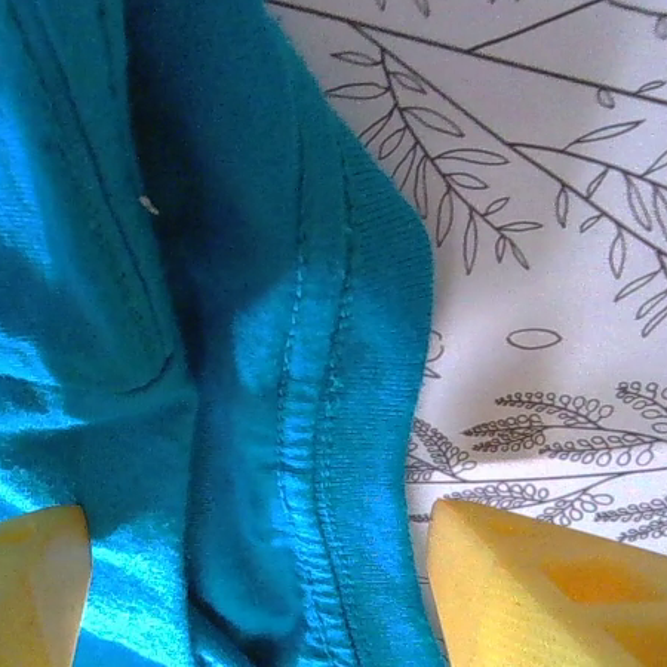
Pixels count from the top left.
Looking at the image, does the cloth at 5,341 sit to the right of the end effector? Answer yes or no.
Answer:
no
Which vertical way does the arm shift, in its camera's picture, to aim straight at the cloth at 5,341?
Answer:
up
